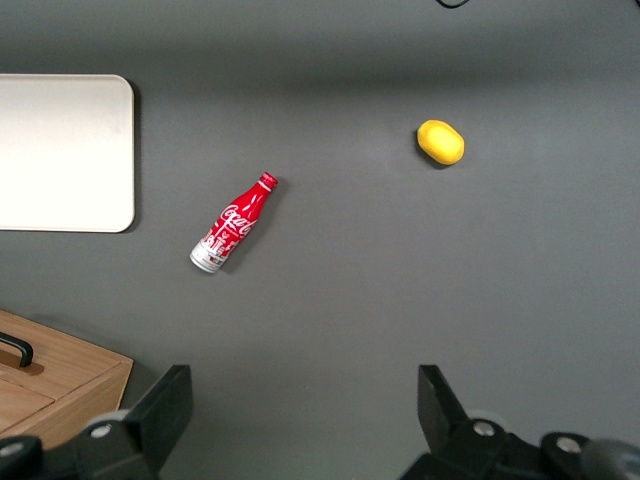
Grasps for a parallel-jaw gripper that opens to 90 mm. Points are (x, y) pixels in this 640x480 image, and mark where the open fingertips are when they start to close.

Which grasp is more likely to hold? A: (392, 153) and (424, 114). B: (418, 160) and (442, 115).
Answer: B

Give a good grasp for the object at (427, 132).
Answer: [[424, 160], [453, 126]]

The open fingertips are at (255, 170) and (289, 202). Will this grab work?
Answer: No

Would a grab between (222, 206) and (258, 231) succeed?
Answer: Yes

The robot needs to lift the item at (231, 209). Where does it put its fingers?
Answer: [[221, 208], [254, 235]]

